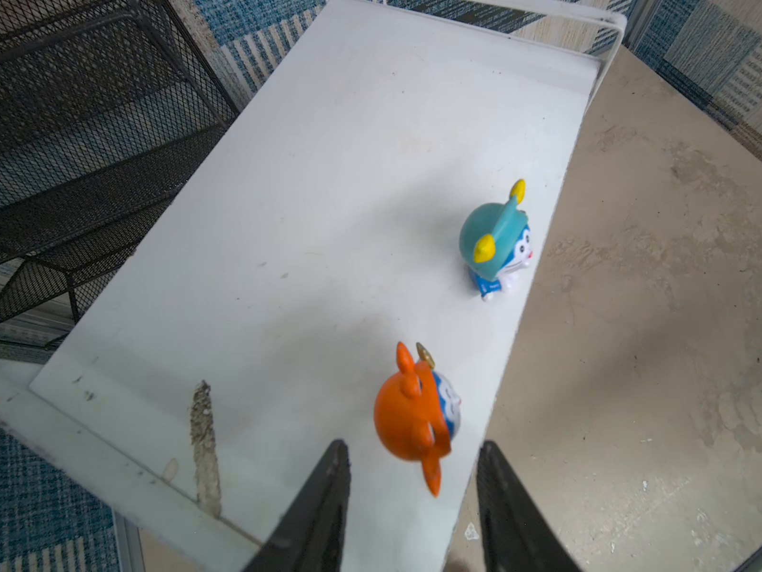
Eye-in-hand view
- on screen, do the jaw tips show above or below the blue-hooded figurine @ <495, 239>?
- below
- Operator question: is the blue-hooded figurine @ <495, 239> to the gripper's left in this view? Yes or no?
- no
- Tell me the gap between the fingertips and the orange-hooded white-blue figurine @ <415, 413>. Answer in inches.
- 0.5in
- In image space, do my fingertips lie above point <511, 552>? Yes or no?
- yes
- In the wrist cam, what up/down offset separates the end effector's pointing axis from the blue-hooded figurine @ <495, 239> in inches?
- 1.9in up
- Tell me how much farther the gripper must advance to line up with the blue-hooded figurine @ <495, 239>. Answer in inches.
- 1.8in
